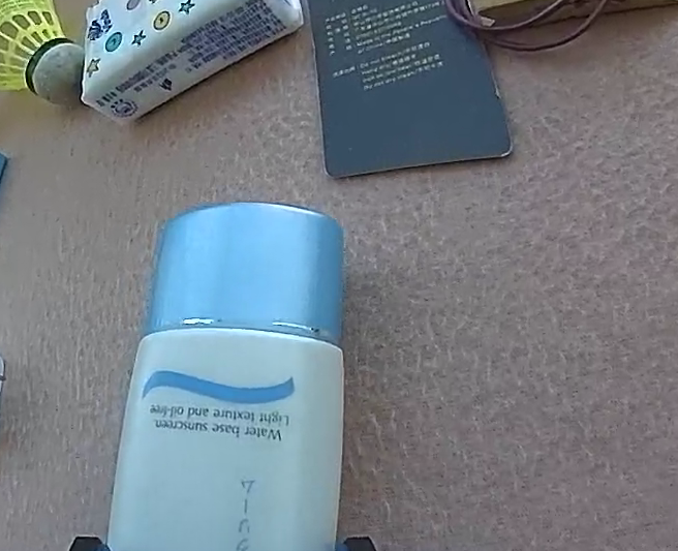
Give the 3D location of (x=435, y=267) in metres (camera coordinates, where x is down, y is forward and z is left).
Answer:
(-0.002, 0.146, -0.022)

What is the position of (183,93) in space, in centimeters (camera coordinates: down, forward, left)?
(-6.4, 21.1, 5.1)

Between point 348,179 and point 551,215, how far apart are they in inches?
2.12

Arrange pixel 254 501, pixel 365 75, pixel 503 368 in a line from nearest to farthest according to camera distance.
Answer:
pixel 254 501 → pixel 503 368 → pixel 365 75

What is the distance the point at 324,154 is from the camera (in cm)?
17.3

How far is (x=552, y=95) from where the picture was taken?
14.8 centimetres

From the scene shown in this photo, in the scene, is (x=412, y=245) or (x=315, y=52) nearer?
(x=412, y=245)

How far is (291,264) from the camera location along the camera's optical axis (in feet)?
0.418

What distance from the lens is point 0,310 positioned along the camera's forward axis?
8.69 inches

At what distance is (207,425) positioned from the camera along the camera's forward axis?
0.371 feet

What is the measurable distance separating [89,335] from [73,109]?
0.108m

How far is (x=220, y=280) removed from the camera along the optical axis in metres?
0.123

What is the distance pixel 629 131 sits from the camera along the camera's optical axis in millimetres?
136

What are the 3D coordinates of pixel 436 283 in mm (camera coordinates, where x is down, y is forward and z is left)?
(1, 145, -22)

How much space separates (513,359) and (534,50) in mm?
79

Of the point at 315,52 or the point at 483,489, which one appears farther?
the point at 315,52

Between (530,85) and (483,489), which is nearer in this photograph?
(483,489)

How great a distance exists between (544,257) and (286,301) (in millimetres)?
57

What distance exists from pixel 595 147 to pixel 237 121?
10.7 centimetres

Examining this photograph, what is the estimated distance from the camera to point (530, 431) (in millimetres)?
123

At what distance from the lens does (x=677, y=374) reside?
0.114 m

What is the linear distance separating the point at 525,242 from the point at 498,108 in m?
0.036

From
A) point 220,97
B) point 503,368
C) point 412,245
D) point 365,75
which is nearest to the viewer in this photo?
point 503,368
